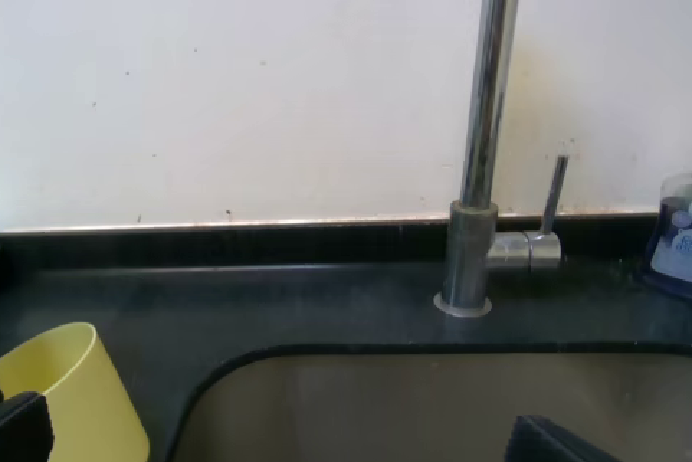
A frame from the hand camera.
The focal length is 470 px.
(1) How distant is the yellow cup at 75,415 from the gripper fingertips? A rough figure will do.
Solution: 7 in
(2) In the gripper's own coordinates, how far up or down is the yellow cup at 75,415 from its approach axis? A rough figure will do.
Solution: down 4 in
